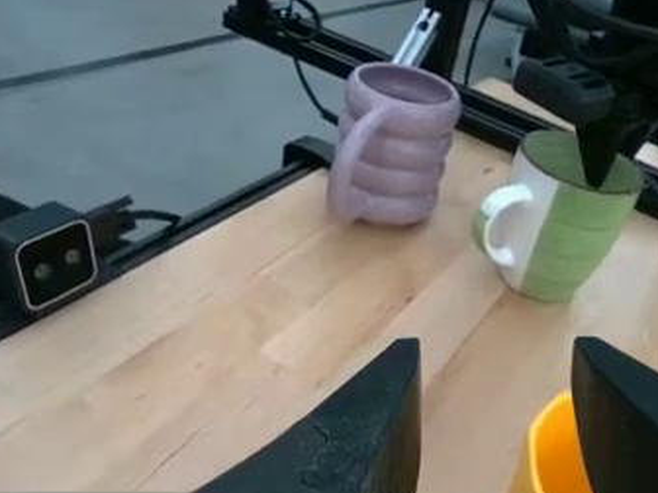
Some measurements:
Is it more than 5.8 m from the camera to the spot at <253, 89>?
1) Yes
2) No
2
The orange mug at <557, 476> is how far from the camera?
1) 0.156 m
2) 0.270 m
2
From the camera, how far is the spot at <545, 188>?
1) 0.401 m
2) 0.825 m
3) 0.575 m
4) 0.280 m
1
Report the depth value at the spot at <345, 130>.
1) 0.471 m
2) 0.286 m
3) 0.174 m
4) 0.775 m
1
what is distance between the spot at <171, 145> and the orange mug at <557, 476>
1) 6.412 m
2) 1.223 m
3) 3.691 m
4) 2.125 m
4
the camera and the spot at <190, 415> less than 0.9 m apart?
1) No
2) Yes
2
When you look at this photo, can you tell me which of the two, the spot at <171, 145> or the spot at <230, 259>, is positioned farther away from the camera that took it?
1) the spot at <171, 145>
2) the spot at <230, 259>
1
